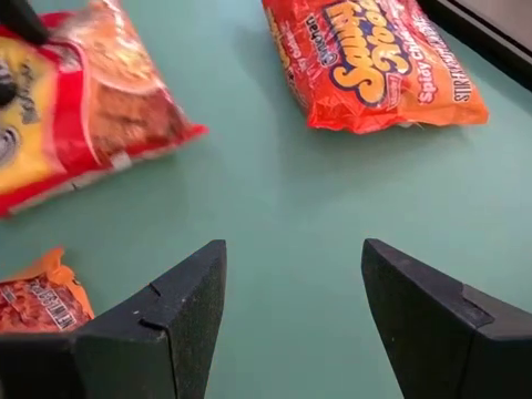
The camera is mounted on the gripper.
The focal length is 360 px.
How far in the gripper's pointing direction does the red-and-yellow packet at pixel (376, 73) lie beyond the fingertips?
13.0 centimeters
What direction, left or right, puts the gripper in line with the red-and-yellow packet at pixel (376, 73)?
right
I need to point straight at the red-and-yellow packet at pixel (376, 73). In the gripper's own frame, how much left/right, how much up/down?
5.1 centimeters to the right / 5.1 centimeters up
